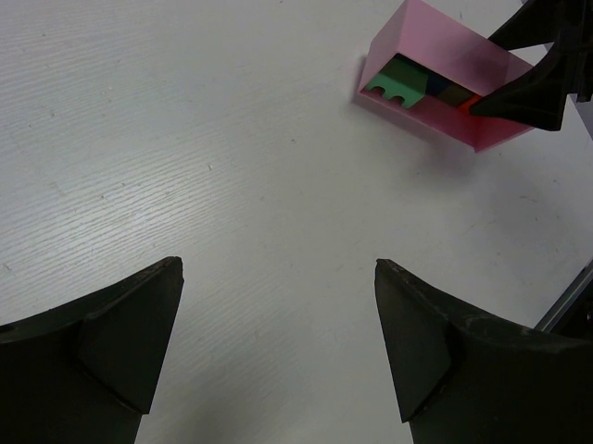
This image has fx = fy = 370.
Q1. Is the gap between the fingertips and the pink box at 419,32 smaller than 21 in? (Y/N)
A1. Y.

